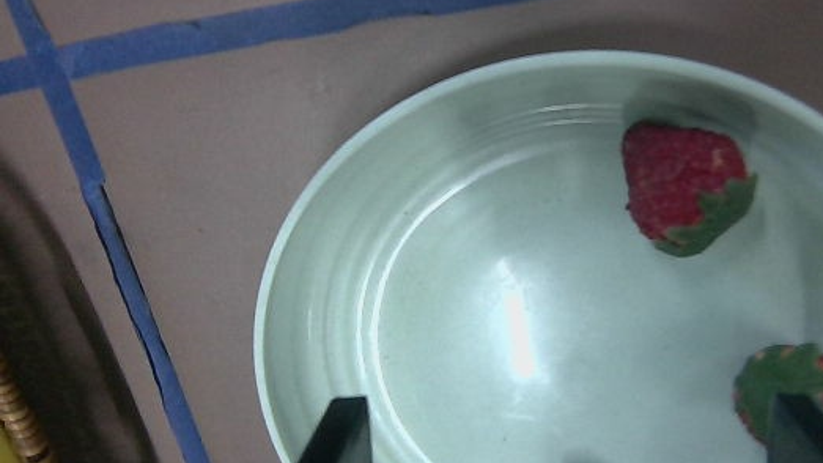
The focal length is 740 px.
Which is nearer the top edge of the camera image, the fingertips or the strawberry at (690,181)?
the strawberry at (690,181)
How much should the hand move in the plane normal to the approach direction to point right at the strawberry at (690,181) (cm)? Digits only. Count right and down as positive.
[+3.0, -5.0]
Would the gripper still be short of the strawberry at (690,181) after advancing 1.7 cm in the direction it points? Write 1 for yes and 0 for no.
1
